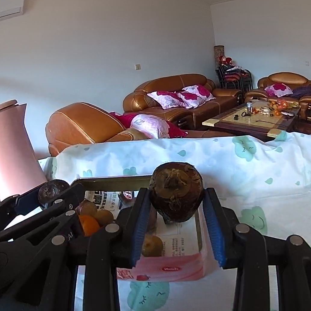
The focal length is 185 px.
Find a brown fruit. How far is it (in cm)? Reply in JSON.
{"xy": [176, 196], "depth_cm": 11.2}
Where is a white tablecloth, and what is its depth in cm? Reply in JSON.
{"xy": [278, 179], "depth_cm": 26.7}
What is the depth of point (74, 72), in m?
2.016
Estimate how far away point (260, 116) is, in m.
1.743
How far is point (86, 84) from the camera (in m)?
2.187
